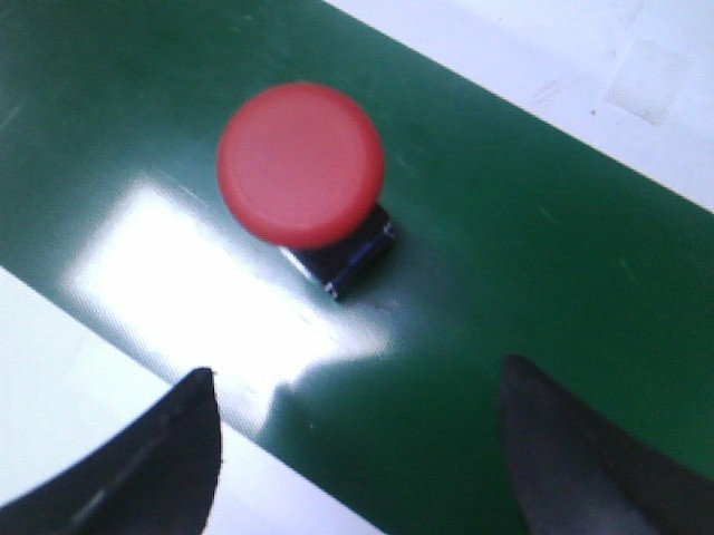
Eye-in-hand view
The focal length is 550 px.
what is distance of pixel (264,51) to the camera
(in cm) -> around 21.2 centimeters
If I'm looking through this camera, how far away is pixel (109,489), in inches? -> around 2.8 inches
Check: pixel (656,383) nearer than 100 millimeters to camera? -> no
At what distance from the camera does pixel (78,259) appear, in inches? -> around 7.8 inches
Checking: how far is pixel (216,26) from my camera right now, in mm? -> around 215 millimeters
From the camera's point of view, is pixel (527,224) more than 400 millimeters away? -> no
